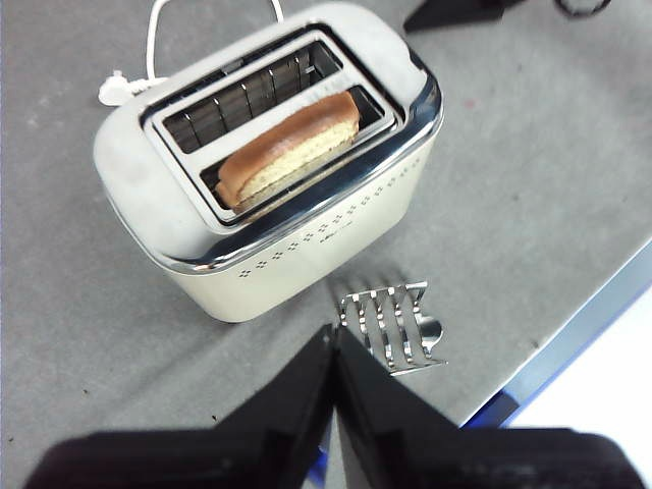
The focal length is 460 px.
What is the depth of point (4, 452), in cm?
41.6
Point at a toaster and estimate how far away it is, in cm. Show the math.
Location: (161, 148)
Opposite edges: (137, 242), (427, 68)
Size in the image = √((427 − 137)² + (242 − 68)²) = 338 px
Physical size ≈ 24.8 cm
Distance = focal length × physical size ÷ size in the image = 460 × 24.8 ÷ 338 = 33.8 cm
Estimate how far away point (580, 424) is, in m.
0.446
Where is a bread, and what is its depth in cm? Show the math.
Location: (322, 127)
Opposite edges: (219, 195), (356, 107)
Size in the image = √((356 − 219)² + (195 − 107)²) = 163 px
Physical size ≈ 10.9 cm
Distance = focal length × physical size ÷ size in the image = 460 × 10.9 ÷ 163 = 30.8 cm
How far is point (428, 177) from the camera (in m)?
0.535
